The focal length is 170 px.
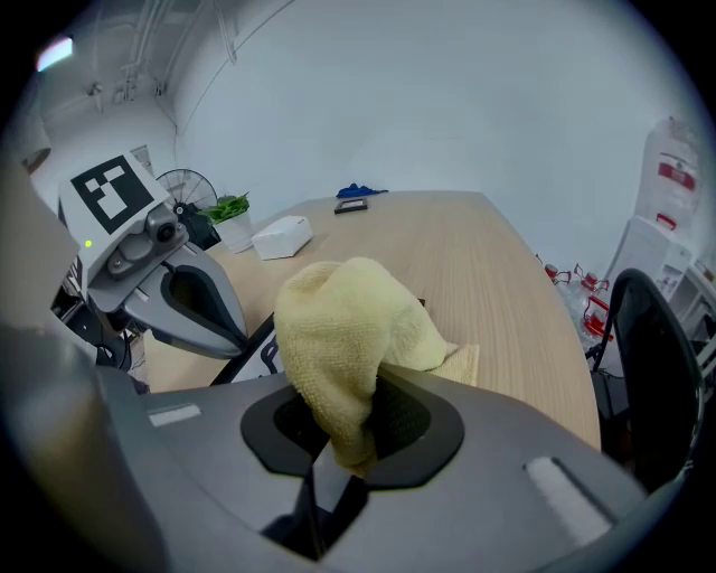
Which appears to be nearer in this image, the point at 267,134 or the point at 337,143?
the point at 337,143

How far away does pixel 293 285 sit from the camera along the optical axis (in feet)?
0.291

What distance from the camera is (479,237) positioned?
26.3 cm

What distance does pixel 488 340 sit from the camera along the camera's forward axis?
11.6 cm

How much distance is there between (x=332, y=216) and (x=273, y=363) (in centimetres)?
49.5

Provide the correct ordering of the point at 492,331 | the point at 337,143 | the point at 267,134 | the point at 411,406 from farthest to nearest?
the point at 267,134 > the point at 337,143 > the point at 492,331 > the point at 411,406

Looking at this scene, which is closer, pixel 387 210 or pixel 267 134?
pixel 387 210

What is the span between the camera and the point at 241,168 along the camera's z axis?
1081 mm

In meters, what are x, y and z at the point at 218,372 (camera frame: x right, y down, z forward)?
(-0.145, 0.095, 0.134)

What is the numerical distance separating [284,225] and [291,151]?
910 millimetres

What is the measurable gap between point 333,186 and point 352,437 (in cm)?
104.9

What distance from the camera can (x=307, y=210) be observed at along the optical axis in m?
0.701

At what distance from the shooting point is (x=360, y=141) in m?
0.688

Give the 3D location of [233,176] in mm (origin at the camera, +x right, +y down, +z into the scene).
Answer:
(-1120, -947, 1168)

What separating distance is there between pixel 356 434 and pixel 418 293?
14.6cm

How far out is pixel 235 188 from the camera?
4.080 ft

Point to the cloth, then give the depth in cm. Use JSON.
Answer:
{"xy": [341, 325], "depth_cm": 7.1}

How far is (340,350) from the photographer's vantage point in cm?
7.1
